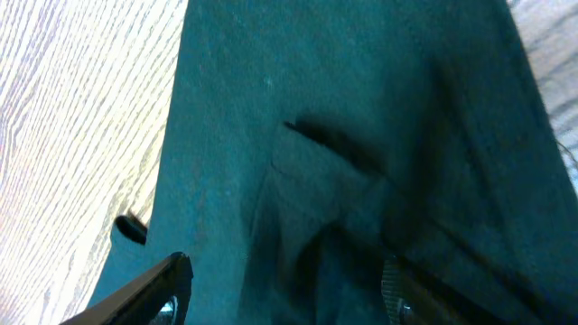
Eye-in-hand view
Ignoring sideways offset, the garment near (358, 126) is ahead of the fingertips along the gripper's pointing direction by 3.0 cm.
Pointing the fingers straight at the garment calls for a shift of 2.6 cm right and 3.8 cm up.
